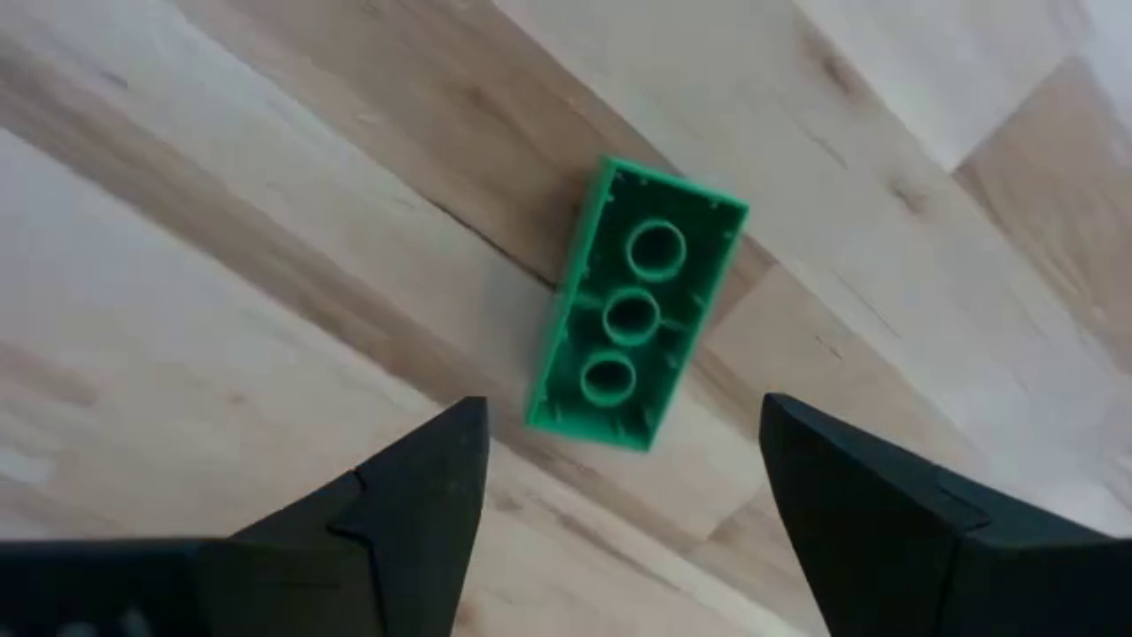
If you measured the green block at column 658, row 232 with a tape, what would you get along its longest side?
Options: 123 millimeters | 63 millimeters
63 millimeters
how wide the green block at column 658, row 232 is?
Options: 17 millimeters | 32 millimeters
32 millimeters
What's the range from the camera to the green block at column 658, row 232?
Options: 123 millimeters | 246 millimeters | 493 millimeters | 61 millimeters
123 millimeters
